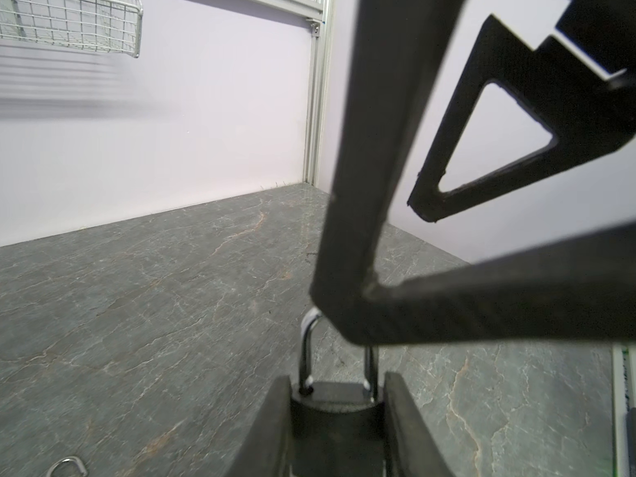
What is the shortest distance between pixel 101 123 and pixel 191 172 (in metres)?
0.166

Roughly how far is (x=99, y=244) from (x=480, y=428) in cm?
56.9

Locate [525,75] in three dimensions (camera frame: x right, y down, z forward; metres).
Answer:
(0.080, -0.059, 0.101)

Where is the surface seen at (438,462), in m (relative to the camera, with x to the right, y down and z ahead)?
(0.026, 0.046, 0.059)

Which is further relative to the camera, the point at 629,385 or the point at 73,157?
the point at 73,157

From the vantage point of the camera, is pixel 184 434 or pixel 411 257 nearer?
pixel 184 434

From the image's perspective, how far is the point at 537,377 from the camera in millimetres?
320

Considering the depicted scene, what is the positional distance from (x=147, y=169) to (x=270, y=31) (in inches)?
15.31

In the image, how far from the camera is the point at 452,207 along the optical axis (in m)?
0.127

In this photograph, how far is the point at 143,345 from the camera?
31.4 cm

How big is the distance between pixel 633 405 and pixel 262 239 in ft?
1.796

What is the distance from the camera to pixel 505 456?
246 mm

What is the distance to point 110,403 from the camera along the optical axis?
0.262m

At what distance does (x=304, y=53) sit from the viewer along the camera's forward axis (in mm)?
703

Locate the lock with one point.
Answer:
[336,425]

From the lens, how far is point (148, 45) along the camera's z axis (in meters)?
0.494

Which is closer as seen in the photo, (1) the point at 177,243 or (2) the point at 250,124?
(1) the point at 177,243

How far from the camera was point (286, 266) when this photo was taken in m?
0.456
